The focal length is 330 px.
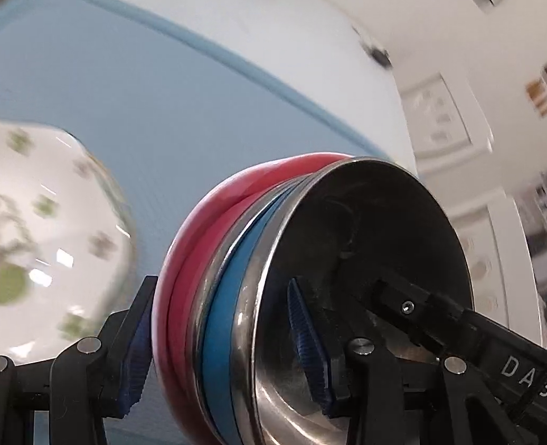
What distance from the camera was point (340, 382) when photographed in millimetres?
71

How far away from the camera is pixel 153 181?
281 mm

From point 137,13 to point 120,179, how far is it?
0.269m

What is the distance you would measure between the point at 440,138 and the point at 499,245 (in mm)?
347

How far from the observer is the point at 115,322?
0.083m

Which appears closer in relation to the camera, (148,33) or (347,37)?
(148,33)

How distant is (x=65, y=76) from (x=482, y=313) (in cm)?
71.0

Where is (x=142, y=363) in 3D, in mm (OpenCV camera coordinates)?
(-36, 41, 81)

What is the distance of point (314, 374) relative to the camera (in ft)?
0.265

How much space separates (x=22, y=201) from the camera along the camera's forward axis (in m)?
0.185

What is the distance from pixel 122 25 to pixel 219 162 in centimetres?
23.2

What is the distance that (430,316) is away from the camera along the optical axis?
109mm

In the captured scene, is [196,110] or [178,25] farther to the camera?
[178,25]

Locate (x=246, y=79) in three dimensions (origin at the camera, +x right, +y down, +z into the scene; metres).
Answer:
(-0.032, -0.195, 0.412)

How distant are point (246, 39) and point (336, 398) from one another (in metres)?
0.539

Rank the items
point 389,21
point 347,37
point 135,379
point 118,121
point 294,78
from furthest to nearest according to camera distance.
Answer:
point 389,21
point 347,37
point 294,78
point 118,121
point 135,379

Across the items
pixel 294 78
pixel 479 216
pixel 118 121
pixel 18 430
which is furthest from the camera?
pixel 479 216

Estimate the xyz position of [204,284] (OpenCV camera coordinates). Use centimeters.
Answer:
(-2.1, 2.0, 9.8)

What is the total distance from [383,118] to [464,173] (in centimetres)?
24.5

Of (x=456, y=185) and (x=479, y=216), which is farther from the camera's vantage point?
(x=456, y=185)

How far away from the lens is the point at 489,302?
0.480 meters

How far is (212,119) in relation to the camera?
1.146ft

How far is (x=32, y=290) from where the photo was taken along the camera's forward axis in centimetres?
17.1
